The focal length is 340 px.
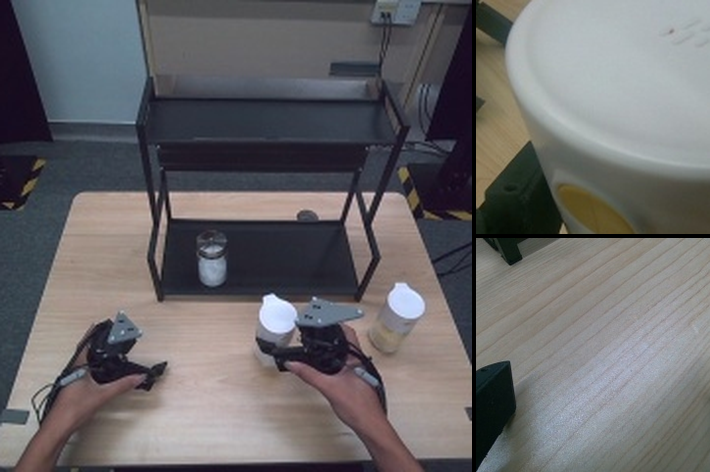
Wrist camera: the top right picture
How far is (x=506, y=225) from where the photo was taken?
6.9 centimetres

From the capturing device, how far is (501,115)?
0.219m

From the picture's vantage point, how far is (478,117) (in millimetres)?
219

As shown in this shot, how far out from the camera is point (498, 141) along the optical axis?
0.660 feet

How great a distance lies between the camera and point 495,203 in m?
0.069

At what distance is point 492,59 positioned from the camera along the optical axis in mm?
270
